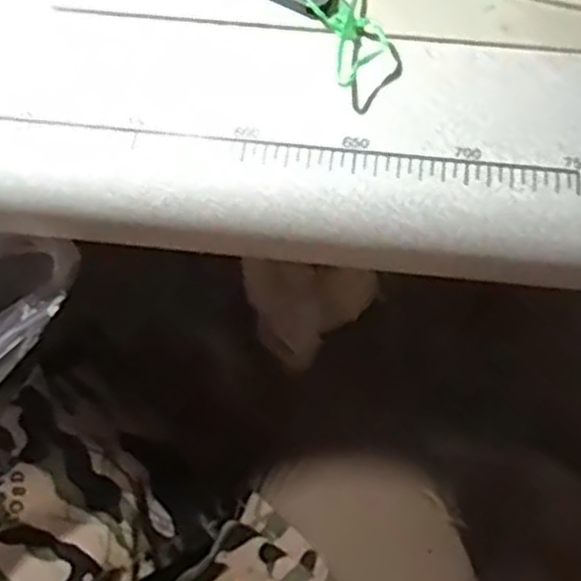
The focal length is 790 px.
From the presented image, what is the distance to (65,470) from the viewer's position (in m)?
0.546

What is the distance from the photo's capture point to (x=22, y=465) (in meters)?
0.536

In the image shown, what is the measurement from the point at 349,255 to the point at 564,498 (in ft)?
2.157

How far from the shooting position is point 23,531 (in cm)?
50.1

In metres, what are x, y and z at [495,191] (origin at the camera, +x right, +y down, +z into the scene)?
(0.090, -0.044, 0.340)

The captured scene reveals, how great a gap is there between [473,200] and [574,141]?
56mm

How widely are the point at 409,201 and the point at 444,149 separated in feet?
0.099

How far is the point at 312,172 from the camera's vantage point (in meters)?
0.350

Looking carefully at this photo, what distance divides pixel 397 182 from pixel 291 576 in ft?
0.820

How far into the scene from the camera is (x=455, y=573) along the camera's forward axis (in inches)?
18.90

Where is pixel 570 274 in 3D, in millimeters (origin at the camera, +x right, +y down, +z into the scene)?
(126, -8, 349)

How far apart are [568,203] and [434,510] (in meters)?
0.246

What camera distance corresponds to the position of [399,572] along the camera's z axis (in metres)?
0.471

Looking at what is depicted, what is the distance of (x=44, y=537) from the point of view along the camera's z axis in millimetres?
501

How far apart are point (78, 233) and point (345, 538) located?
243 mm

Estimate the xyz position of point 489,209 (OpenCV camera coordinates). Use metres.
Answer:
(0.087, -0.036, 0.338)

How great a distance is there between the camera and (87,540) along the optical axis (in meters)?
0.513

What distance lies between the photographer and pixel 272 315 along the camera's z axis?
0.535m
